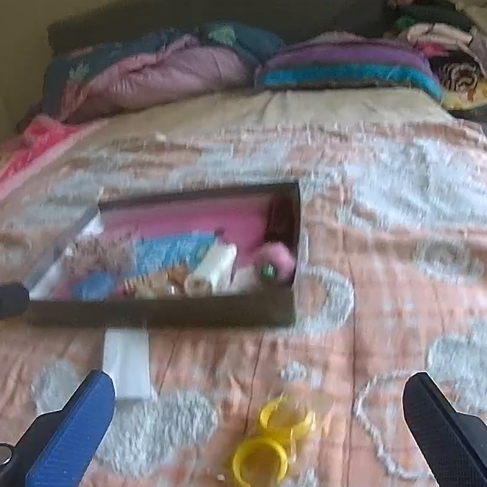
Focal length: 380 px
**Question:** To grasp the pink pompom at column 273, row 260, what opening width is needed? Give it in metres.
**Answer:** Side to side, the width of the pink pompom at column 273, row 260 is about 0.037 m.

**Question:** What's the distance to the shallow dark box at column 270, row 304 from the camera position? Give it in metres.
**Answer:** The camera sees the shallow dark box at column 270, row 304 at a depth of 0.309 m.

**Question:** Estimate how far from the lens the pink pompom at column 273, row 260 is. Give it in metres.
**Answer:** Relative to the camera, the pink pompom at column 273, row 260 sits at a depth of 0.320 m.

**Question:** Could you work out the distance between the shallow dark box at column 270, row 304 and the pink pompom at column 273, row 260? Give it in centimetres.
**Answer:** The pink pompom at column 273, row 260 lies at a distance from the shallow dark box at column 270, row 304 of about 3.8 cm.

